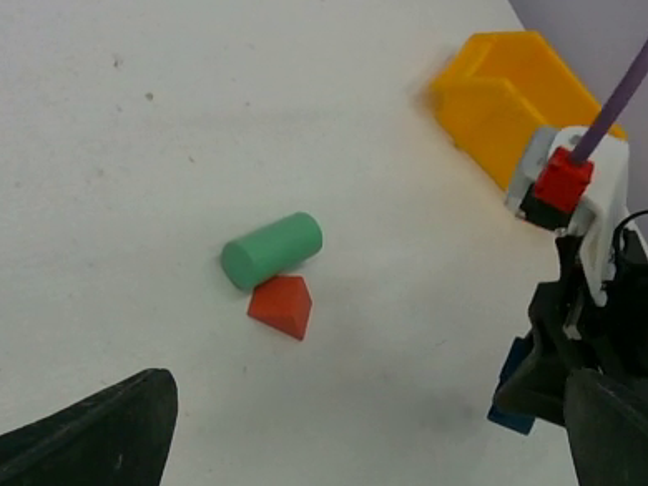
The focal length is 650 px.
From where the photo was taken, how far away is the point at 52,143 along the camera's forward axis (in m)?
0.379

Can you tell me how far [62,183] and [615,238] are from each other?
0.292 meters

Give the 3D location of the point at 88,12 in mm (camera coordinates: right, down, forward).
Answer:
(-146, -144, 440)

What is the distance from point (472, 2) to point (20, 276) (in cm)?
61.7

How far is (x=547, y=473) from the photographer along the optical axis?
0.463 m

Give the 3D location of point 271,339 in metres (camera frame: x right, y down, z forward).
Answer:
(-0.031, 0.059, 0.394)

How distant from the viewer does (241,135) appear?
0.461 m

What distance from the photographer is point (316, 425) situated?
384mm

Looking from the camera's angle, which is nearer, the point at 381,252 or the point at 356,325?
the point at 356,325

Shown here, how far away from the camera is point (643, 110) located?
2.506 feet

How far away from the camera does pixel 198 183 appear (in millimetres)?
421

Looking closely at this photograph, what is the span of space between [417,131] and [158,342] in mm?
325

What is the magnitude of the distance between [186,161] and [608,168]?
0.829 feet

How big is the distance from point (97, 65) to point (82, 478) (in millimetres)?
359

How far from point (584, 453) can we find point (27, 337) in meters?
0.272

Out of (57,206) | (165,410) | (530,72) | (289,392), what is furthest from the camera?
(530,72)

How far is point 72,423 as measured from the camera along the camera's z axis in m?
0.111

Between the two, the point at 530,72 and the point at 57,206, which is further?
the point at 530,72

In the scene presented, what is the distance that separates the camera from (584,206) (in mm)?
292

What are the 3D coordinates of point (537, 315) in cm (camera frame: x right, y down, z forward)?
(11.6, 3.9, 33.9)

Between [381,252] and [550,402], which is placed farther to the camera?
[381,252]

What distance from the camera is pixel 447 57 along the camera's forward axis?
673 mm

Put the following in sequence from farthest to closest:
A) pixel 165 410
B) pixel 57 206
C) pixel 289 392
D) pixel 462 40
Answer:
pixel 462 40, pixel 289 392, pixel 57 206, pixel 165 410
